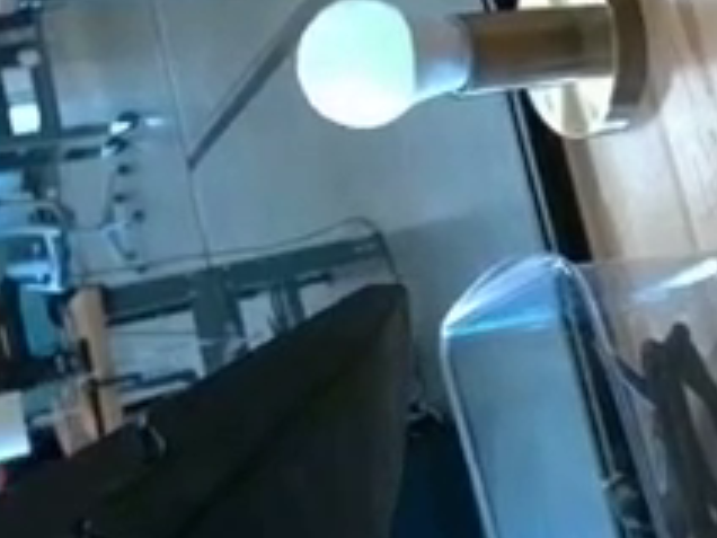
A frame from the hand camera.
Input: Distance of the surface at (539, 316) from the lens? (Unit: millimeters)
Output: 504 mm
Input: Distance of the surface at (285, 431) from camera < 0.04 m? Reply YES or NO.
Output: NO
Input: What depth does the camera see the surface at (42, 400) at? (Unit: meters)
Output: 3.386 m
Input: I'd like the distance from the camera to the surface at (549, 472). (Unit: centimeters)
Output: 58.2 cm
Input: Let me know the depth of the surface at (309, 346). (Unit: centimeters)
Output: 9.4 cm
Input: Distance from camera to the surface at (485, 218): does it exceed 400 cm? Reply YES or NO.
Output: NO
